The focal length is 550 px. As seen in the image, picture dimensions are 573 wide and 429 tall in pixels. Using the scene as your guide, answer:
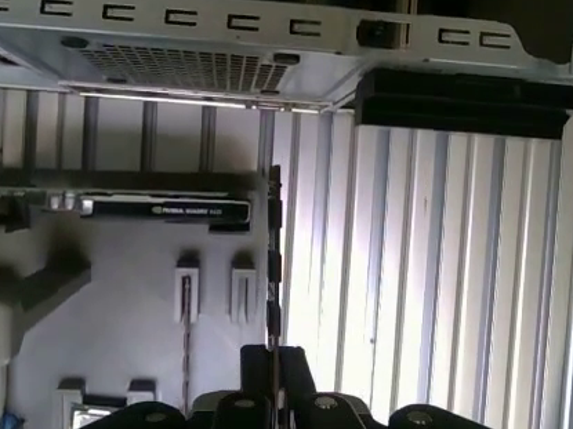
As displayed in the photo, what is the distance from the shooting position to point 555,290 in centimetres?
39.6

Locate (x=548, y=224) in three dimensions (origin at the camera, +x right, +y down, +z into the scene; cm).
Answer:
(17.9, 0.6, 39.1)

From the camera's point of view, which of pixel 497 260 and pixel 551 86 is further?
pixel 497 260

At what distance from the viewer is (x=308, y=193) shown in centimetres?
36.6

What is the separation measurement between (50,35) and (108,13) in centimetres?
2.6

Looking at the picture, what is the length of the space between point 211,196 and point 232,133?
0.083 m

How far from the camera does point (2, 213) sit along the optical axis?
1.021 ft

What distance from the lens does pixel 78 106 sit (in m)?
0.344

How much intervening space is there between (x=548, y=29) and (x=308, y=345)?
0.236m

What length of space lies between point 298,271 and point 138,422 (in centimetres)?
26.7

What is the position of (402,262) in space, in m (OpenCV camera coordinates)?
(0.078, 0.032, 0.379)

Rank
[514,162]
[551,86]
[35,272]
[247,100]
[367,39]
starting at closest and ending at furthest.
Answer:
[367,39] → [551,86] → [247,100] → [35,272] → [514,162]

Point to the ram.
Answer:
[272, 258]

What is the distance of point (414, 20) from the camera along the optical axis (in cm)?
19.7

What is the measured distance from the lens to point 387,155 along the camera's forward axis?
0.371 metres

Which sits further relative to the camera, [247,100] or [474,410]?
[474,410]

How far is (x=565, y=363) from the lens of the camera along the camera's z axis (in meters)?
0.401

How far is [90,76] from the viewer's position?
0.271 meters
